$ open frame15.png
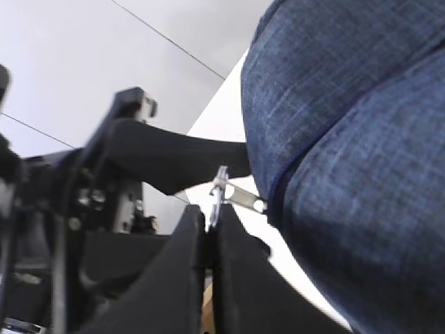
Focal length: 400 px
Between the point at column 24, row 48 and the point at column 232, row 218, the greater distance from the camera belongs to the point at column 24, row 48.
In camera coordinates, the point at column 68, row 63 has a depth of 41.7 inches.
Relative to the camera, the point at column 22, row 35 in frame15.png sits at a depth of 39.1 inches.
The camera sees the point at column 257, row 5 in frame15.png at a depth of 43.6 inches.
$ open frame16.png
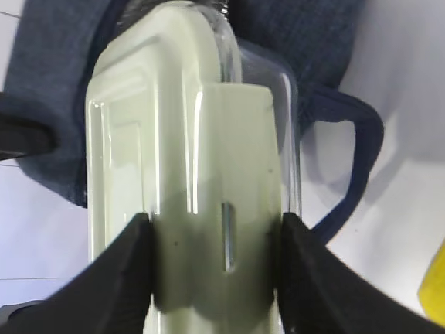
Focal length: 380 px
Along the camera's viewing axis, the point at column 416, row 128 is 9.8 inches out.
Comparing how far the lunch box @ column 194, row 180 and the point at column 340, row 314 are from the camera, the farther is the lunch box @ column 194, row 180.
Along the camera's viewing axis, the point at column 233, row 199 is 3.7 inches out.
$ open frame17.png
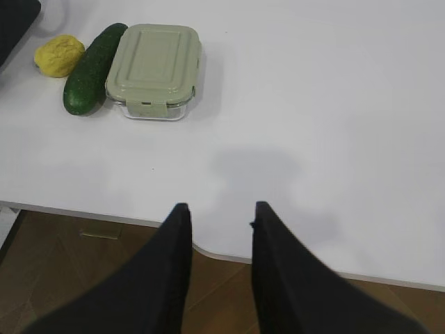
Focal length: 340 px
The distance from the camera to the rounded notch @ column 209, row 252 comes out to 14.1 inches.
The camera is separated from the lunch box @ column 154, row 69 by 16.6 inches.
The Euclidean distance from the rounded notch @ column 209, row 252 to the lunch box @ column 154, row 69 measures 9.0 inches.
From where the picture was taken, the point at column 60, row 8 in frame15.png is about 38.8 inches away.
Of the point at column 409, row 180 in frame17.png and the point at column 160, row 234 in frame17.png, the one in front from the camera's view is the point at column 160, row 234 in frame17.png.
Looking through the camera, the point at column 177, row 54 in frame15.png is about 44.4 inches away.
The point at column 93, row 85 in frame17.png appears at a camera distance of 17.4 inches.
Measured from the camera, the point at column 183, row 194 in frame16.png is 3.8 inches away.
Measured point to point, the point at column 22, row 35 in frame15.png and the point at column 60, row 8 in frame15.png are 4.7 inches apart.
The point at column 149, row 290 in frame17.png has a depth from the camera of 2.7 inches.
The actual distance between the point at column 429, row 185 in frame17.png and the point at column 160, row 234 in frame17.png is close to 16.0 inches.
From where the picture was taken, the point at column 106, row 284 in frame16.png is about 3.1 inches away.
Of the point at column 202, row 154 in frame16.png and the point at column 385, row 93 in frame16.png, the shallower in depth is the point at column 202, row 154 in frame16.png.
